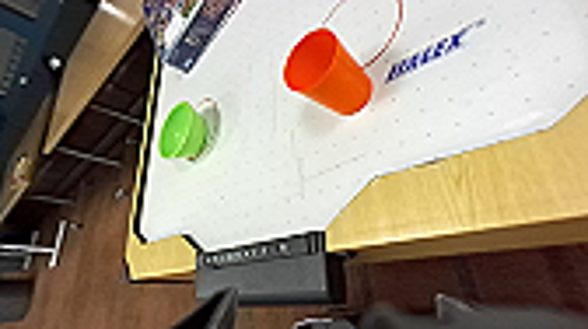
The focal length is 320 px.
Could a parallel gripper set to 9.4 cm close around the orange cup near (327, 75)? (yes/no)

yes

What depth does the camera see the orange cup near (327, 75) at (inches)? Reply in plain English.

Along the camera's viewing axis, the orange cup near (327, 75) is 11.8 in out.

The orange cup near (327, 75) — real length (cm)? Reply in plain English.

The estimated length of the orange cup near (327, 75) is 9.5 cm.

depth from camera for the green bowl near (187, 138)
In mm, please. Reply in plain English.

In this image, the depth of the green bowl near (187, 138) is roughly 533 mm.

